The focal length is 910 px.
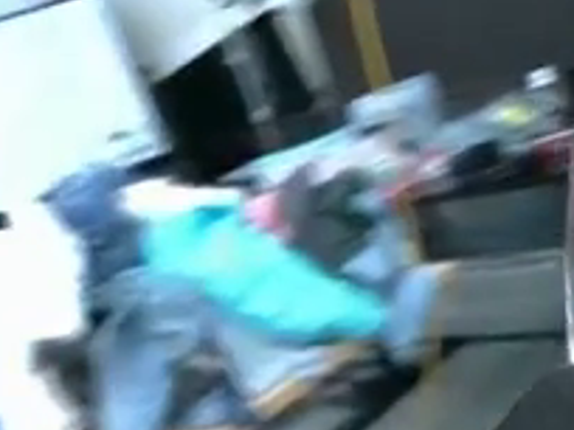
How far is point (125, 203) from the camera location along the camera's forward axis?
153.8 cm

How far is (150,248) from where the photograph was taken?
1.490 metres

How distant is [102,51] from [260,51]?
0.752m

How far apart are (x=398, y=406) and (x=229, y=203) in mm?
2129

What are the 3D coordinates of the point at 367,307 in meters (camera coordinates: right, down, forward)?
(0.135, 0.154, 1.511)

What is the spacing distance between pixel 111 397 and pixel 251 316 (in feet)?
0.763

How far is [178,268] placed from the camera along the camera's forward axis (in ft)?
4.760

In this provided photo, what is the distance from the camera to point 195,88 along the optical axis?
4.288 metres

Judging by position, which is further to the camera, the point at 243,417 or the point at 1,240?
the point at 1,240

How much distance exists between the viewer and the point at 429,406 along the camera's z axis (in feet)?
10.890

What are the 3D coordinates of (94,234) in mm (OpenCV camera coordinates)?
(-289, 33, 1527)

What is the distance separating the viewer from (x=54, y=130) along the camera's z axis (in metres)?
4.081

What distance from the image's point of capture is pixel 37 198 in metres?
1.651

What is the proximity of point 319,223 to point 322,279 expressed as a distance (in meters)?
0.138

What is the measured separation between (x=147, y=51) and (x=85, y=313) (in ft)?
10.195

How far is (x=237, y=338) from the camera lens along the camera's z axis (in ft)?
4.692

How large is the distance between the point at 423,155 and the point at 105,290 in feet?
5.163

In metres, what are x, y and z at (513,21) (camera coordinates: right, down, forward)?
(0.825, -0.711, 3.267)

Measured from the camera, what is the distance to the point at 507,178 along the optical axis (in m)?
2.422
